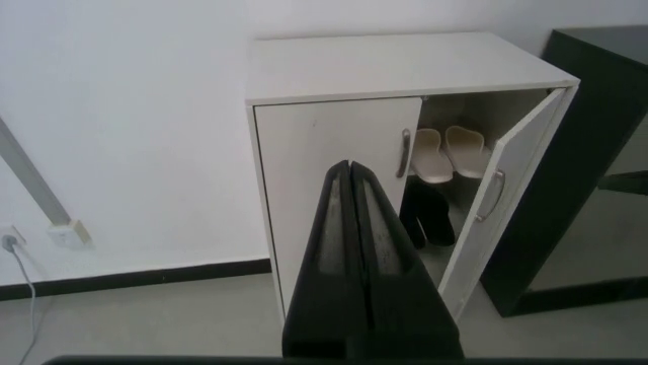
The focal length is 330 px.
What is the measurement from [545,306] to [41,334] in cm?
150.6

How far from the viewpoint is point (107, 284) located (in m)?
1.028

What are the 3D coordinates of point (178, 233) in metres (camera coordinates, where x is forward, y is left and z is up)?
(0.945, 0.408, -0.138)

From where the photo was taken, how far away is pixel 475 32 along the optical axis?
27.40 inches

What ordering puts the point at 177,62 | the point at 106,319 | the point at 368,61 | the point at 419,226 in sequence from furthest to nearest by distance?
the point at 106,319 → the point at 419,226 → the point at 177,62 → the point at 368,61

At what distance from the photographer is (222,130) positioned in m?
0.763

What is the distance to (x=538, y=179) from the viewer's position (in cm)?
77.5

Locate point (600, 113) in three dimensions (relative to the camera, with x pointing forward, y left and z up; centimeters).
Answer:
(62.4, -53.7, 13.9)

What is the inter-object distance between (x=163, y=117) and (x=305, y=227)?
0.413 m

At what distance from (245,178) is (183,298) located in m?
0.467

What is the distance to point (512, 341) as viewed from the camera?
968 millimetres

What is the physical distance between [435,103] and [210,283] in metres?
0.857

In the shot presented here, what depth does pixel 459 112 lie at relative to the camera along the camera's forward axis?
2.671 ft

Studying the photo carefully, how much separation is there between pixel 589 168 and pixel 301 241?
59.0 centimetres

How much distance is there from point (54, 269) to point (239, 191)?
0.627 meters

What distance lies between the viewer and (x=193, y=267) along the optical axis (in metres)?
1.029

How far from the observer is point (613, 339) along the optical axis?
1.002 metres

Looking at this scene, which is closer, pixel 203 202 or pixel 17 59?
pixel 17 59

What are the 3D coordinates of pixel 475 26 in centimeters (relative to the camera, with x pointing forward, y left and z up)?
(69.8, -33.0, 33.8)

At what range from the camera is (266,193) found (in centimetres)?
52.6

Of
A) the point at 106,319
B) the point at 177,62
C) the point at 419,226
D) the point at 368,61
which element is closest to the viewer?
the point at 368,61

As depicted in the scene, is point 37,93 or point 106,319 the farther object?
point 106,319
